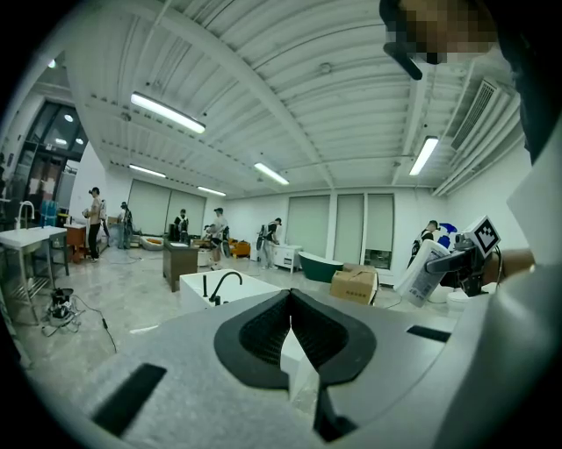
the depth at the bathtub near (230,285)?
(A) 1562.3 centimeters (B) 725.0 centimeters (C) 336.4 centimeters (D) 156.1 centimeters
(D)
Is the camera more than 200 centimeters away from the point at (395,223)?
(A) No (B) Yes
(B)
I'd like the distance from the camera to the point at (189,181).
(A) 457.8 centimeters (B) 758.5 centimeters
(A)
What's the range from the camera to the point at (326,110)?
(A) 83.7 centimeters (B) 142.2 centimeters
(B)
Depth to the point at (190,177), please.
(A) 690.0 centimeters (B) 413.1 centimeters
(B)
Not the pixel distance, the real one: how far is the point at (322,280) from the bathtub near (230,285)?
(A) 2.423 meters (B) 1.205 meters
(A)
